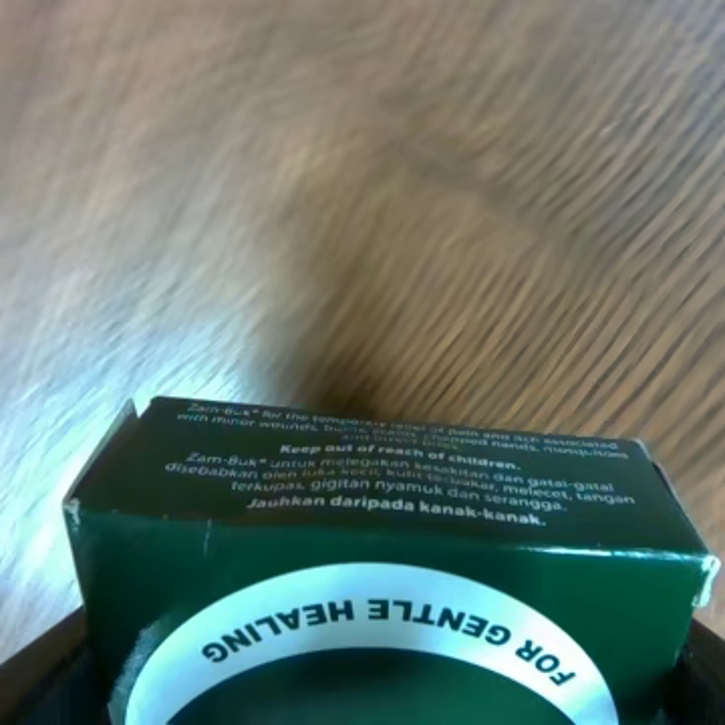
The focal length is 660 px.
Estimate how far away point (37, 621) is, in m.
0.14
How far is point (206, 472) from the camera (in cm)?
7.1
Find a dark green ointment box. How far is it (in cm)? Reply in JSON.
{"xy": [347, 570], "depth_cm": 6.4}
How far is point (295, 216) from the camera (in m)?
0.10
